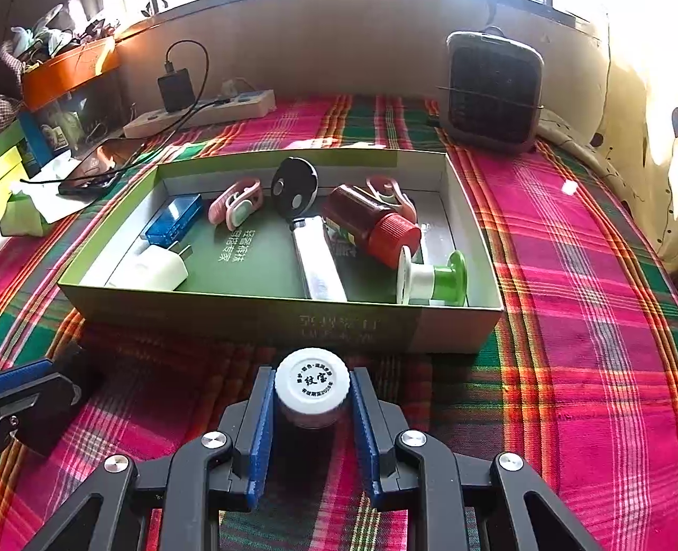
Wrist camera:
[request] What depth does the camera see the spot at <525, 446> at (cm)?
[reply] 11.3 centimetres
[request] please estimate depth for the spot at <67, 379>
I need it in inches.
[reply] 4.3 inches
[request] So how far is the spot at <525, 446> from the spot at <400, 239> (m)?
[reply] 0.120 metres
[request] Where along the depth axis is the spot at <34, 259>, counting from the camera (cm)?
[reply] 22.1 centimetres
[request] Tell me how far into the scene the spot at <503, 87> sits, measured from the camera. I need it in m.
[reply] 0.267 metres
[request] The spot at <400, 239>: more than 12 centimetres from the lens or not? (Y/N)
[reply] Y
